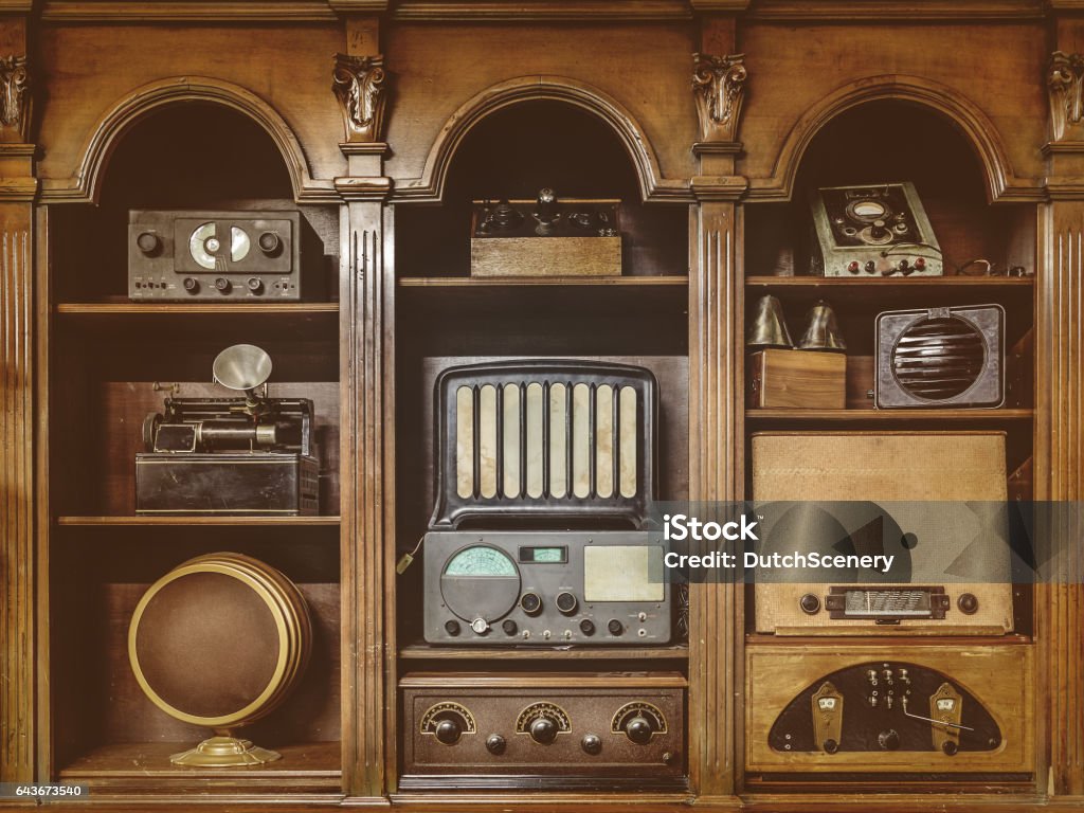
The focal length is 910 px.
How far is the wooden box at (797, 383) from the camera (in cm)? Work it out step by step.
Opposite edges: (746, 379), (846, 380)
Real span: about 28.0 cm
Apparent span = sqrt((846 - 746)^2 + (380 - 379)^2) = 100 px
Distance = focal length * real span / apparent span = 910 * 28.0 / 100 = 254.8 cm
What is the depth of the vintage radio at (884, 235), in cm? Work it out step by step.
Opposite edges: (814, 229), (933, 230)
Real span: about 34.4 cm
Apparent span = sqrt((933 - 814)^2 + (230 - 229)^2) = 119 px
Distance = focal length * real span / apparent span = 910 * 34.4 / 119 = 263.1 cm
